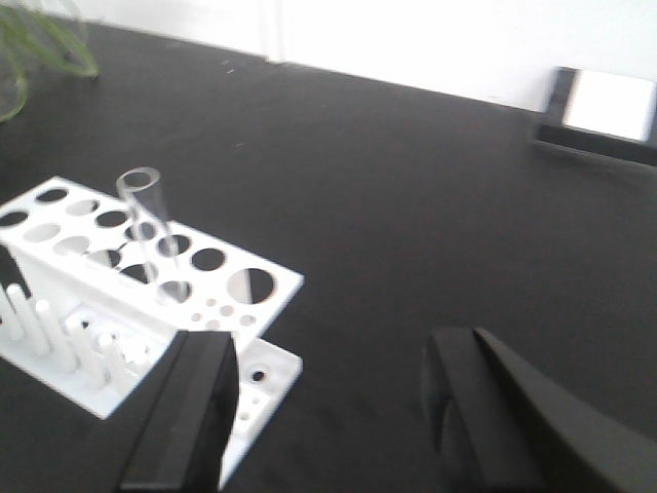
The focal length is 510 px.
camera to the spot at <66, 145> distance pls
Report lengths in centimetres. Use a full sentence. The depth of the spot at <66, 145> is 63.7 centimeters.
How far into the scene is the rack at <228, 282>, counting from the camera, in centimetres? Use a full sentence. Measured from the camera, the rack at <228, 282> is 32.2 centimeters away.
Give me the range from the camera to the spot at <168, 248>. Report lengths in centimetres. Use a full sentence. The range from the camera to the spot at <168, 248> is 27.3 centimeters.
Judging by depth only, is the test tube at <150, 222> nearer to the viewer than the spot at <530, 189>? Yes.
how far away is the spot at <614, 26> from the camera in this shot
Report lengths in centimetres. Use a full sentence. The range from the camera to the spot at <614, 26> is 62.4 centimeters.
